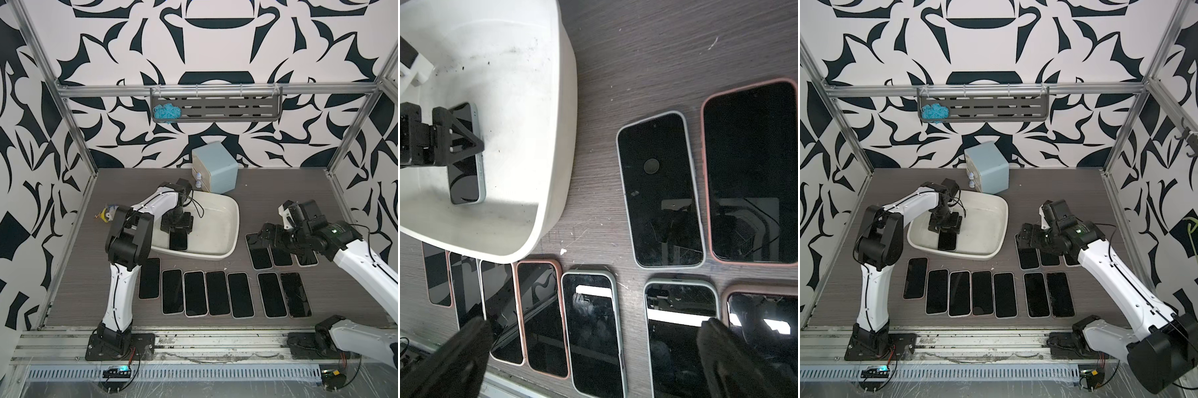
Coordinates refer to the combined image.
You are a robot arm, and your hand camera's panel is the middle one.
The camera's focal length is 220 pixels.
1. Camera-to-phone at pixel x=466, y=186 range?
363 mm from the camera.
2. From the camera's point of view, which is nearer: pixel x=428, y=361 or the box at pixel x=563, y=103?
I'd say pixel x=428, y=361.
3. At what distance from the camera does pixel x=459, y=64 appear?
About 355 mm.
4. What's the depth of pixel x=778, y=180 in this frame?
Looks like 192 mm.
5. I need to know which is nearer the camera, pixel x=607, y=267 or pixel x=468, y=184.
Looks like pixel x=607, y=267.
